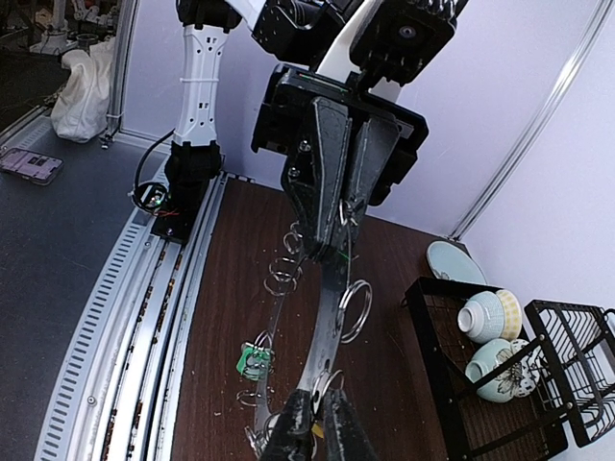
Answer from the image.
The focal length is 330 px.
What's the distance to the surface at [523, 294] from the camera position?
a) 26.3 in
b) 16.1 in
a) 26.3 in

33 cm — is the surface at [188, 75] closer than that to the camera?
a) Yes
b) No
b) No

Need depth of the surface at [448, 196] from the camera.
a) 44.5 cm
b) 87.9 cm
b) 87.9 cm

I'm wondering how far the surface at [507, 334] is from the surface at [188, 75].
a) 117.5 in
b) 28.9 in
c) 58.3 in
b) 28.9 in

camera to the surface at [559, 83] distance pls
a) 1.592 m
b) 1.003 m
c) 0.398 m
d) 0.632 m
d) 0.632 m

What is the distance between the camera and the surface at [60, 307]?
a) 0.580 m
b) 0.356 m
b) 0.356 m

